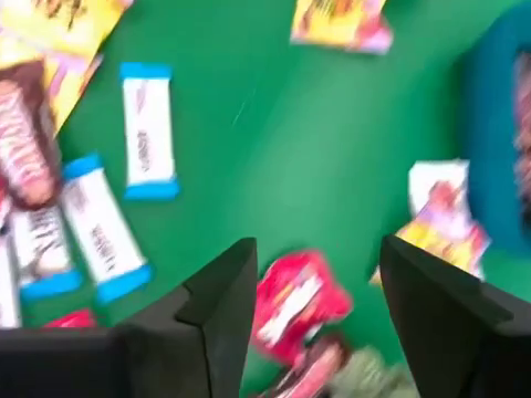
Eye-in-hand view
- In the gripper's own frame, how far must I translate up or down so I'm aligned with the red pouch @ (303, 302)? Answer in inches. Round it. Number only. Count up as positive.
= -4
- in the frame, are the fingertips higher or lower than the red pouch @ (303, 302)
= higher
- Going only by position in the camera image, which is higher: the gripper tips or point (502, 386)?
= the gripper tips
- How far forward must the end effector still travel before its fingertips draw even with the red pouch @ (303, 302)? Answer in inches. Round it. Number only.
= 5
